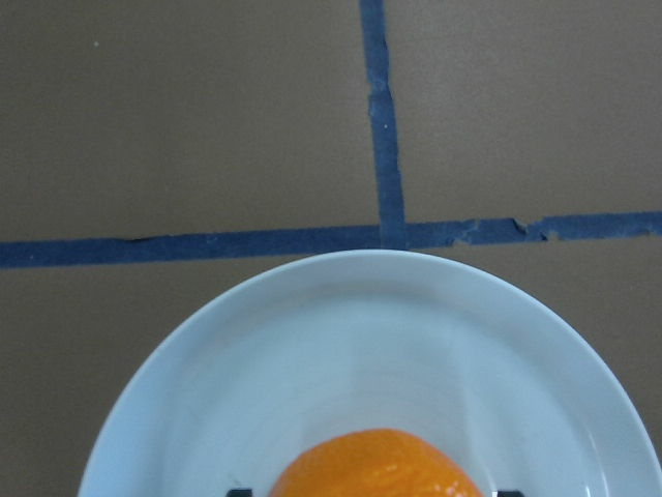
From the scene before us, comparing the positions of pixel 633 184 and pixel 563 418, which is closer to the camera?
pixel 563 418

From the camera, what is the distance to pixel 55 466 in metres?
0.164

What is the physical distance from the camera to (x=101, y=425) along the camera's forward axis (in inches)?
6.59

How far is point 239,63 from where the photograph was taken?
18.9 cm

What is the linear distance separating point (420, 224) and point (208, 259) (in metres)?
0.081

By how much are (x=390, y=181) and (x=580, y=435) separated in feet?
0.370

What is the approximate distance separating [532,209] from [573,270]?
0.091 ft

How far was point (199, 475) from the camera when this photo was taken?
163 millimetres

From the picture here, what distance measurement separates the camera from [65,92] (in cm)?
18.4

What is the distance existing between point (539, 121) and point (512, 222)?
0.043 metres

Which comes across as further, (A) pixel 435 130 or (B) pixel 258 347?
(A) pixel 435 130

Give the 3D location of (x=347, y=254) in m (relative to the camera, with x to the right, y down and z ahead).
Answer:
(0.005, 0.002, 0.162)

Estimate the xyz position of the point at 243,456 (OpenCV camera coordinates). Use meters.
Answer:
(-0.031, 0.072, 0.165)

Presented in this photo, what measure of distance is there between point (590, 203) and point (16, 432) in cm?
22.6

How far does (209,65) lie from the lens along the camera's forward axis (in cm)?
18.8

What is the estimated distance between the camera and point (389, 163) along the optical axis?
0.186 metres

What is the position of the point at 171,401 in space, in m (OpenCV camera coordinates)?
(-0.054, 0.052, 0.161)

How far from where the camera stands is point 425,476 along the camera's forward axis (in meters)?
0.139

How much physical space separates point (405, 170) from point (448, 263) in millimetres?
43

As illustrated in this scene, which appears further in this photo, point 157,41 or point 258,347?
point 157,41

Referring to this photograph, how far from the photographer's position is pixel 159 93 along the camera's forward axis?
185 mm
